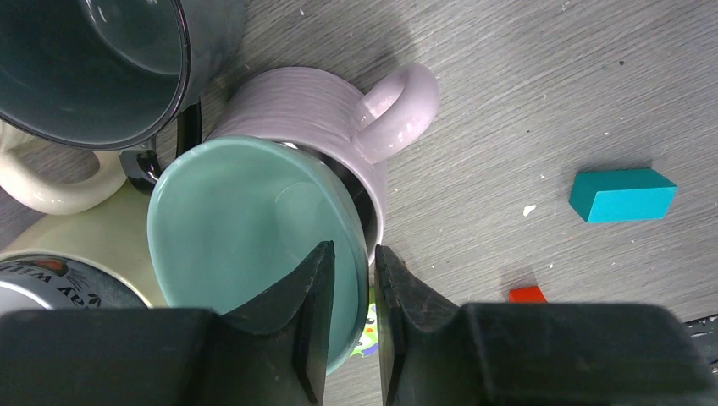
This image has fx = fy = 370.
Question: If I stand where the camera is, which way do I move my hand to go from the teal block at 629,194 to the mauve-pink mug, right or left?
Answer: left

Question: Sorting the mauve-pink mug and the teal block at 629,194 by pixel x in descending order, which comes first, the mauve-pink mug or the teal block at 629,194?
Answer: the teal block

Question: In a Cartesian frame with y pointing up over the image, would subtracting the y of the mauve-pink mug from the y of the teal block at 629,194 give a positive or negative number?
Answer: negative

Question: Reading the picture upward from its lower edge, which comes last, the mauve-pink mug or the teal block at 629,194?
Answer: the mauve-pink mug

